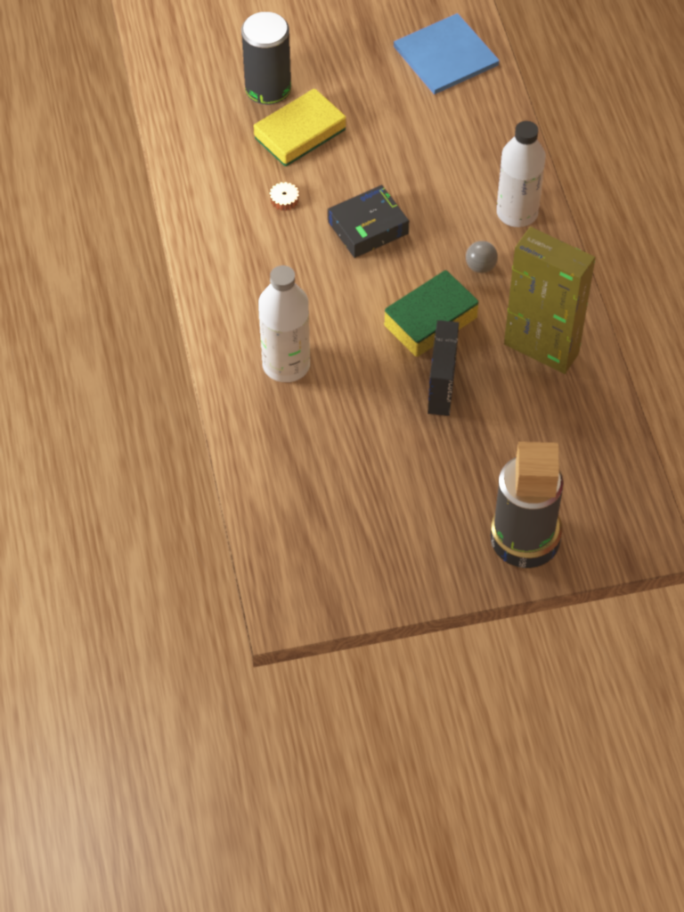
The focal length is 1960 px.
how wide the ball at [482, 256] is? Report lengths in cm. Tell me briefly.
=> Just about 4cm.
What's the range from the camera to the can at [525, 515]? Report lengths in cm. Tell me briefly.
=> Approximately 226cm.
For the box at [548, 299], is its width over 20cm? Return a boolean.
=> False
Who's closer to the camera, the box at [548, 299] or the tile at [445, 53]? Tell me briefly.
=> Looks like the box.
